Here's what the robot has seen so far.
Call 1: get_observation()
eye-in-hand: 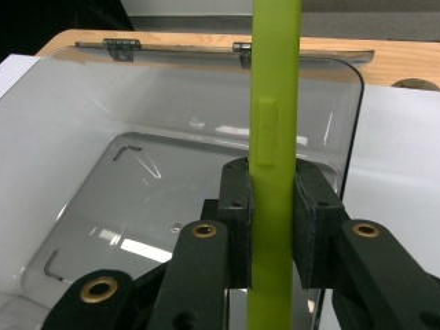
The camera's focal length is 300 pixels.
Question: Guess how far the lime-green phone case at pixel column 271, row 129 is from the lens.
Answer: About 7.8 centimeters.

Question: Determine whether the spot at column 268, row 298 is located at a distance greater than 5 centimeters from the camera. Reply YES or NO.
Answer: YES.

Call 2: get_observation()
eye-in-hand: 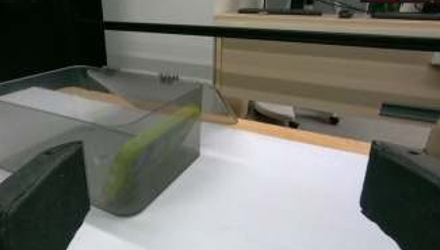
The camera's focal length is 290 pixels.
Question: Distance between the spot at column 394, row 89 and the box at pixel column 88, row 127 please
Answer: About 135.6 centimeters.

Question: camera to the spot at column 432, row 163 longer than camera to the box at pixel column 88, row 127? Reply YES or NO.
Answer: NO.

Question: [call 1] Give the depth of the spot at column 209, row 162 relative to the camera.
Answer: About 26.3 centimeters.

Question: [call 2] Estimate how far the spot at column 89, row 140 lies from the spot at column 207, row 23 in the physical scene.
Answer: About 132.9 centimeters.

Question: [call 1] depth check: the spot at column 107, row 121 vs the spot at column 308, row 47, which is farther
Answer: The spot at column 308, row 47.

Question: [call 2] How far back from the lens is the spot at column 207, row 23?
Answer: About 147.9 centimeters.

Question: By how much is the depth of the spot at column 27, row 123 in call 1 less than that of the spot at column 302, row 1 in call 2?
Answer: 150.9 centimeters.

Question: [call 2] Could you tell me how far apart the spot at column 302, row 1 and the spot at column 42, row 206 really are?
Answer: About 189.8 centimeters.

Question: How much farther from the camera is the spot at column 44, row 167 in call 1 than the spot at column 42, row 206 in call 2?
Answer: 18.6 centimeters.

